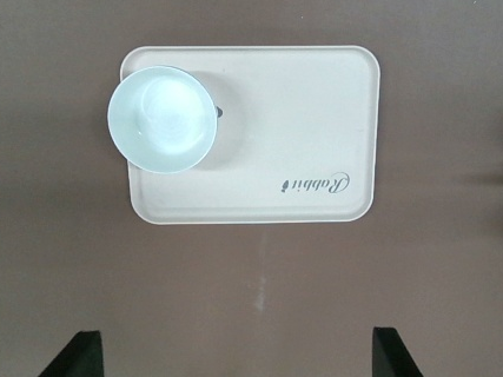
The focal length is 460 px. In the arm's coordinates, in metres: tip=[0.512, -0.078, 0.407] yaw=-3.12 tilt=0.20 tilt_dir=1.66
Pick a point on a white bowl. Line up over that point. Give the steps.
White bowl: pixel (161, 110)
Where the gripper would land: (255, 122)
Gap right in the picture: about -0.110 m
Gap up in the picture: about 0.019 m
Picture right, in the arm's axes = (cos(yaw), sin(yaw)) = (cos(-3.12), sin(-3.12)) = (-1.000, -0.022)
Picture up, in the arm's axes = (-sin(yaw), cos(yaw)) = (0.022, -1.000)
Move = gap right * picture right + gap up * picture up = -0.110 * (-1.000, -0.022) + 0.019 * (0.022, -1.000) = (0.110, -0.017) m
New position = tip + move = (0.512, -0.078) + (0.110, -0.017) = (0.622, -0.095) m
Length of the move = sqrt(0.110^2 + (-0.017)^2) = 0.111 m
Lined up before moving (within 0.02 m)? 0.111 >= 0.02, so no
